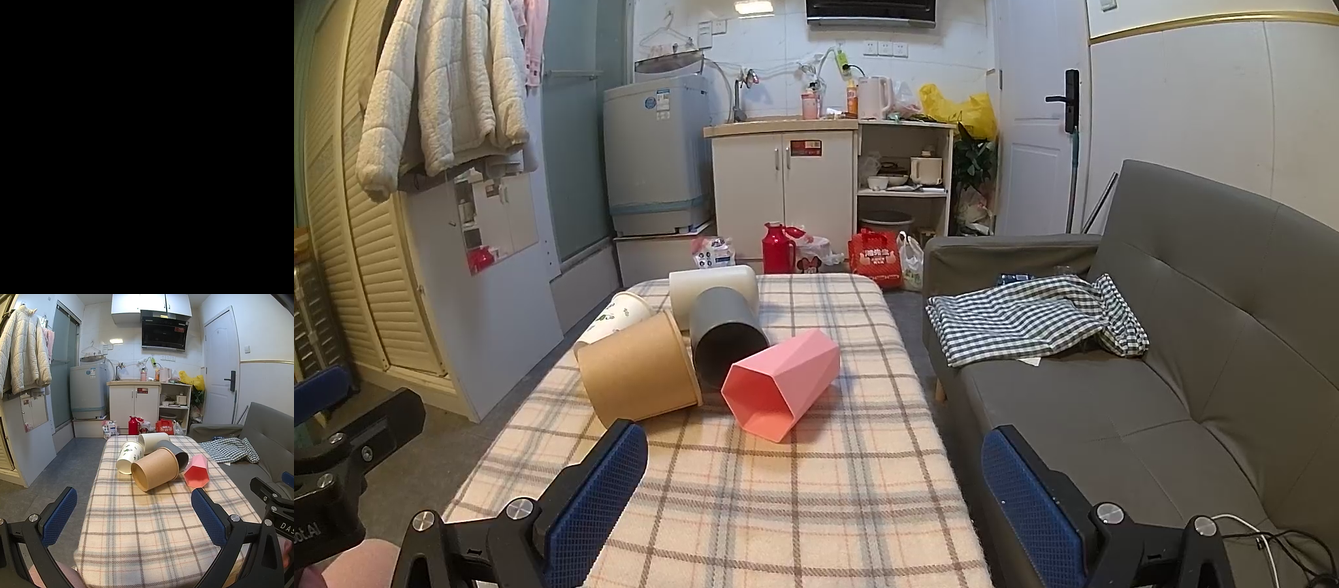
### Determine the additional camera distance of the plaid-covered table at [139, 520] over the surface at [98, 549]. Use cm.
7.0 cm.

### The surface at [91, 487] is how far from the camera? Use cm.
100.8 cm.

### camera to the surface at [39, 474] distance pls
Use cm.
104.2 cm.

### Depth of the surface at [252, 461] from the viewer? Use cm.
82.9 cm.

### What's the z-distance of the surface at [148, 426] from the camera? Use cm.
186.0 cm.

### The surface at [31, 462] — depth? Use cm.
92.9 cm.

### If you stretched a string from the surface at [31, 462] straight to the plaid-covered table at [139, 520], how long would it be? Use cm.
123.7 cm.

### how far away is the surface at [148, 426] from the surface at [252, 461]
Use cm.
134.1 cm.

